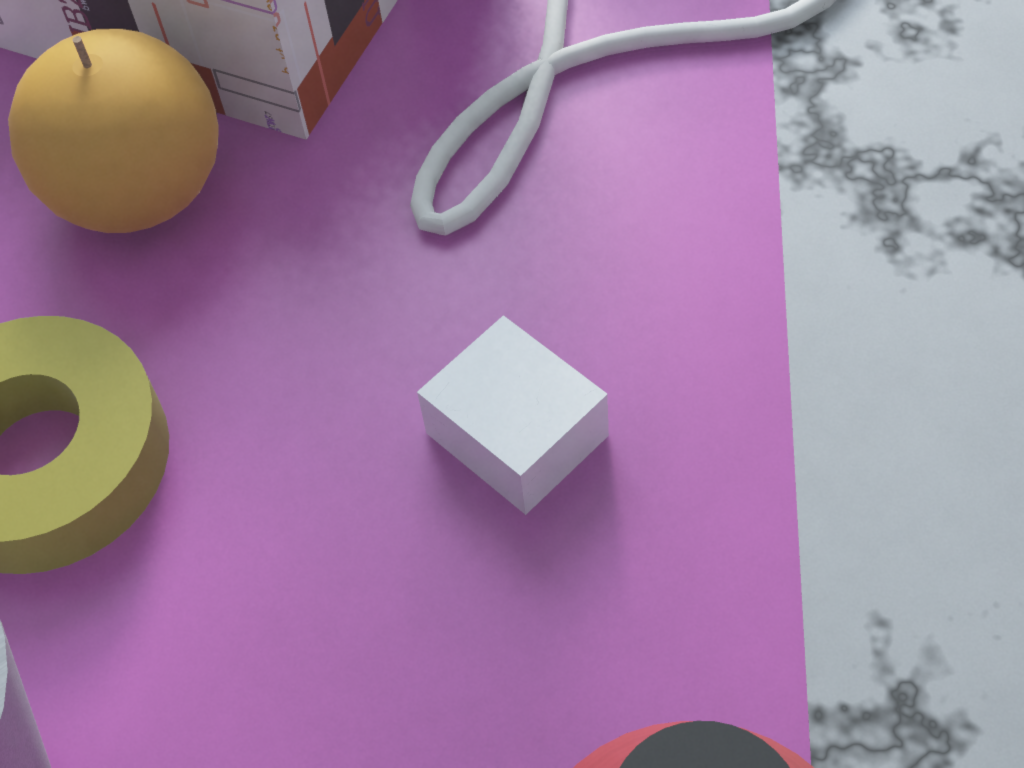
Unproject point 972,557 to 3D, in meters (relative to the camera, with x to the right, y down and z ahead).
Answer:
(0.119, 0.045, 0.409)

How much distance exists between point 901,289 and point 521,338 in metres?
0.11

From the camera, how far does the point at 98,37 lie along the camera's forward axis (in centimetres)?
45.7

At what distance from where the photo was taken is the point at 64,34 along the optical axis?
511 millimetres

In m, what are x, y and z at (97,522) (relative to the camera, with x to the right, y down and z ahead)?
(-0.109, 0.037, 0.419)

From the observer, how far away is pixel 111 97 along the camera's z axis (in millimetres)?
444

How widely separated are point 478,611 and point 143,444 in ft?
0.33

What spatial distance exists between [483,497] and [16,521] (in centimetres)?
12.2

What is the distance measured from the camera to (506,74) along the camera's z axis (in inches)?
20.16

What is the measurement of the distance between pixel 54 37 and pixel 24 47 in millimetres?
19

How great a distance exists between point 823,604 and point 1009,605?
4.6 centimetres

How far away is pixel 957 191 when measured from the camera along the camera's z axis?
0.47 meters

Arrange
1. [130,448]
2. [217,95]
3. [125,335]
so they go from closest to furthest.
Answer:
[130,448] < [125,335] < [217,95]

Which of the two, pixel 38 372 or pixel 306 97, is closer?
pixel 38 372

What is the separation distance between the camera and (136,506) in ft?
1.41

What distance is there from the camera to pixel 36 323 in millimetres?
447

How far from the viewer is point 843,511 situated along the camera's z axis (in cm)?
41.8

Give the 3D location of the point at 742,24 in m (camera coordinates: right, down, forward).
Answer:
(0.074, -0.115, 0.507)

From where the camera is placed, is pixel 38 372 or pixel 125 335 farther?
pixel 125 335

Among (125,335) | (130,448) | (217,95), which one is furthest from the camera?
(217,95)

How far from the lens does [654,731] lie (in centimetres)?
28.5

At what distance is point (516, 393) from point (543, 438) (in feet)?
0.05
